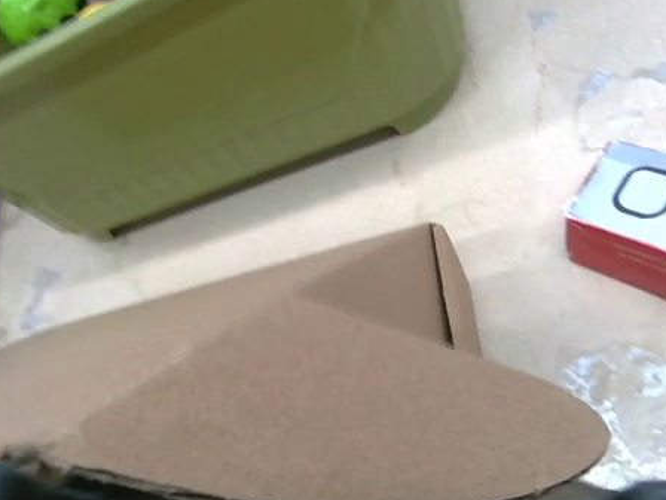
Comparing point (562, 139) and point (656, 192), the more distant object is point (562, 139).
The estimated depth of point (211, 209) from the camera is 0.431 meters.
Point (211, 209) and point (464, 116) sit about 0.188 meters from each other.
Comparing point (653, 296) and point (414, 219), the more distant object is point (414, 219).
The distance from the camera to point (464, 116) is 0.374 meters.
In this image, the depth of point (18, 45) is roughly 0.475 meters.
Measured in 3D, the distance from point (656, 192) to point (414, 219) is 0.134 meters.
